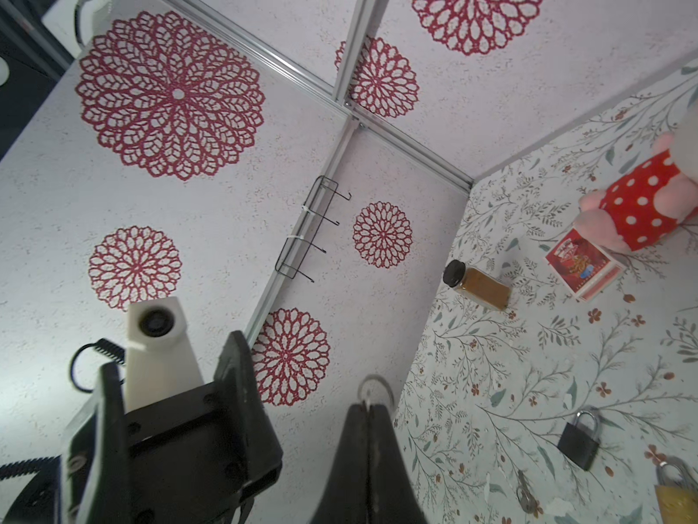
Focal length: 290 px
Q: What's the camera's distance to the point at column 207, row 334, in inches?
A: about 26 in
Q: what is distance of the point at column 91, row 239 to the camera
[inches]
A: about 25 in
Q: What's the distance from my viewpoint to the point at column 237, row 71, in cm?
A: about 73 cm
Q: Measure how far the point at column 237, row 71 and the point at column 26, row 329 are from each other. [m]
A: about 0.66 m
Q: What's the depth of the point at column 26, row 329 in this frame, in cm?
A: about 60 cm
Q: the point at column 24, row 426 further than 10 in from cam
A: yes
